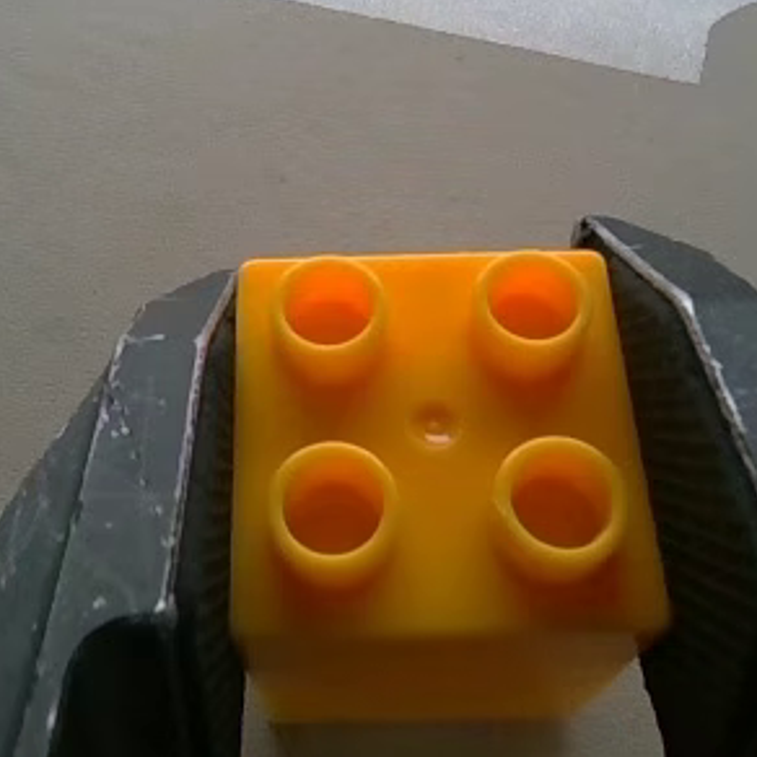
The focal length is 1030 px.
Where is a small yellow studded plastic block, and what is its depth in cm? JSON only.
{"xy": [434, 478], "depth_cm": 8.0}
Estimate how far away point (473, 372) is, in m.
0.09
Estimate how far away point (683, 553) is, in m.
0.07
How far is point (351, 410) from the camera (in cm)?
8.4
